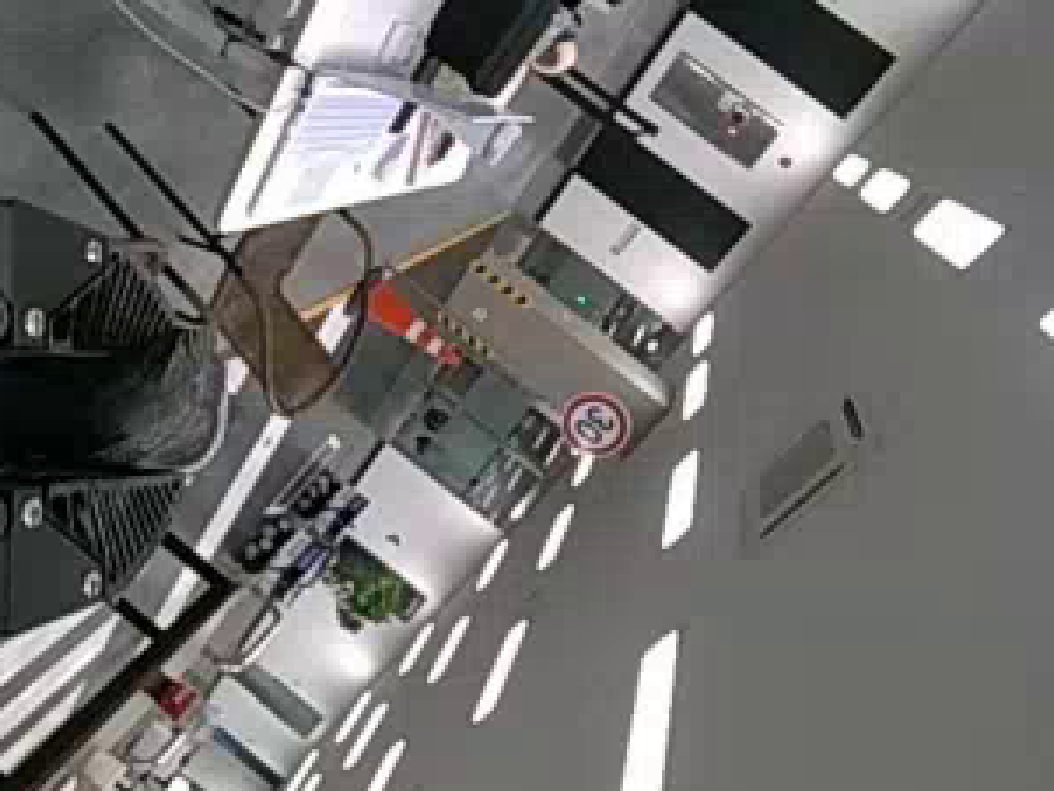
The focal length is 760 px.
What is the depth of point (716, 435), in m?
5.900
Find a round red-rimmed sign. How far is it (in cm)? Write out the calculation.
Location: (597, 414)
Endpoints: (565, 425), (632, 425)
Size in pixels = 632 - 565 = 67 px
Real size ≈ 43.1 cm
Distance from the camera = focal length * real size / size in pixels = 760 * 43.1 / 67 = 488.9 cm
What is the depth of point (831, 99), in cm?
874.5
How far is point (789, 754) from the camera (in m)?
2.645
